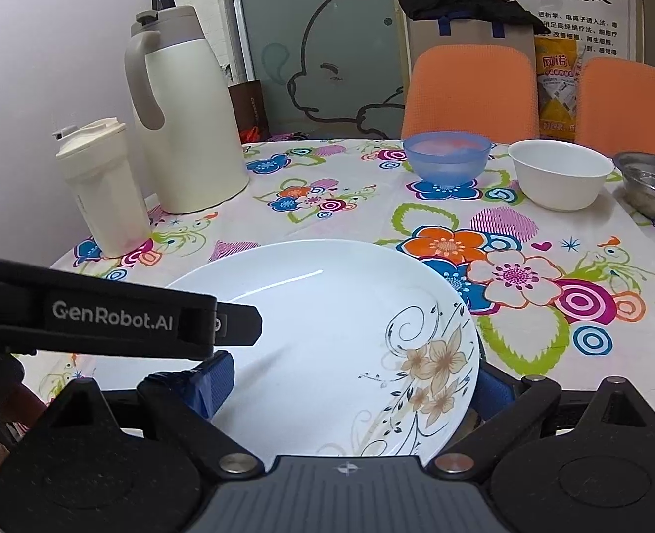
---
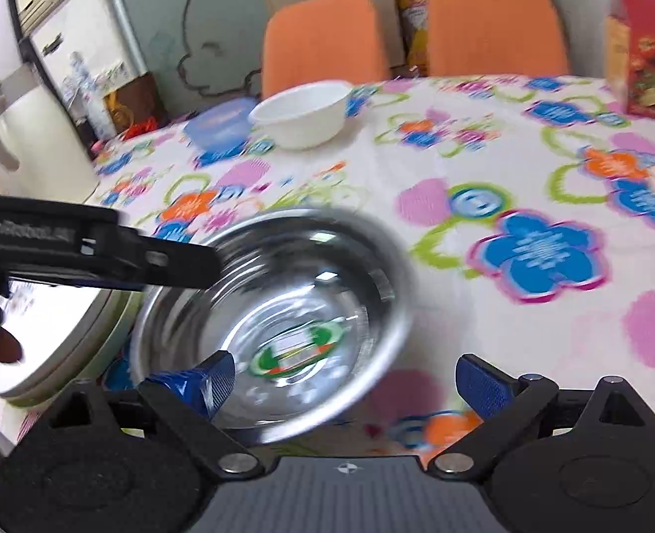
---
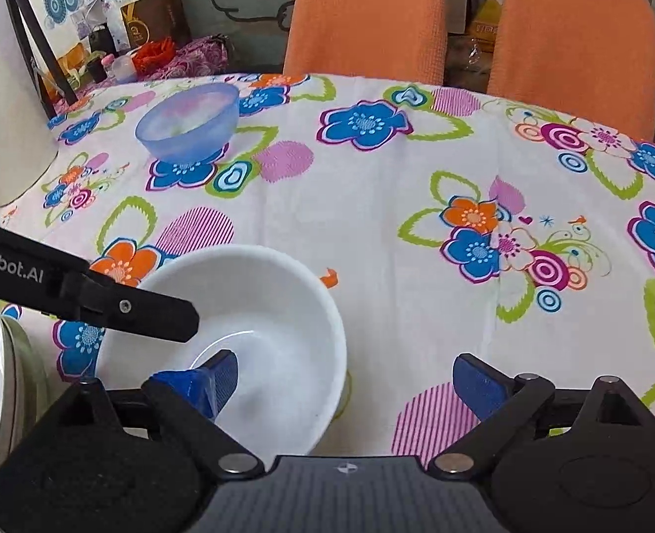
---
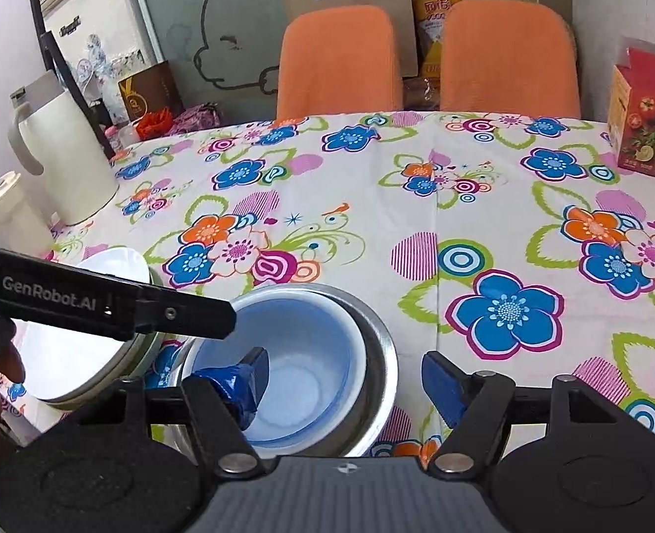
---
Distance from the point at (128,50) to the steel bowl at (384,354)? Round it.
222 cm.
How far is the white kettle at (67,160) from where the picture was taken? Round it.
48 cm.
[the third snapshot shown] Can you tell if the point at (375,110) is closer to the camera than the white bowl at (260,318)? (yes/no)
No.
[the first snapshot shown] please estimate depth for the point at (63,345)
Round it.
7 cm.
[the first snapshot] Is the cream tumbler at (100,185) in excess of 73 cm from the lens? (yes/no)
No.
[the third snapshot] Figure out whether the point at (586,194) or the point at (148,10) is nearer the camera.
The point at (586,194).
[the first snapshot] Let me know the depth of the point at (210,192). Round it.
45 cm.
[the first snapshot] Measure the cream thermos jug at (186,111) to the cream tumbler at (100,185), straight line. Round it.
13 cm.
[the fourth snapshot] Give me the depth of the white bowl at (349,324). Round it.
23 cm.
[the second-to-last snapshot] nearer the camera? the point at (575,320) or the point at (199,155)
The point at (575,320).
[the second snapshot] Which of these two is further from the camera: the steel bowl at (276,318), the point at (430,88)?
The point at (430,88).
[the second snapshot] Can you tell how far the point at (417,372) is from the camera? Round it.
18 cm.
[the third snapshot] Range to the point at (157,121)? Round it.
33 cm.
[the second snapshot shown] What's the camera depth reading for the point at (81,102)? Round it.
179 cm.
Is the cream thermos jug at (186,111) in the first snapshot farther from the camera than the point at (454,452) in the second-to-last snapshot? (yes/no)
Yes.
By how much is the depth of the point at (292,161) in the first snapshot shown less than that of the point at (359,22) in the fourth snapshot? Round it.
29 cm.
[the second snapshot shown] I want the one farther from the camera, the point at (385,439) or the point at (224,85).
The point at (224,85).
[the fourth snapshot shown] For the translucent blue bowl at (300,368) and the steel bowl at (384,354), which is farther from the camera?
The translucent blue bowl.
